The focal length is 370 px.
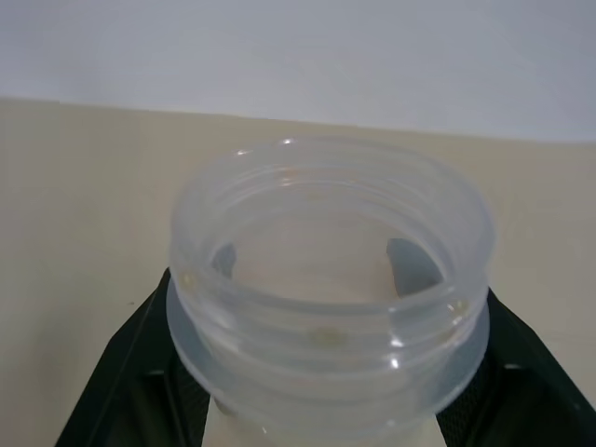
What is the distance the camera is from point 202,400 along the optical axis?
0.070 meters

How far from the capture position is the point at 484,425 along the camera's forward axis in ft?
0.218

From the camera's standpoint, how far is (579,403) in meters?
0.061
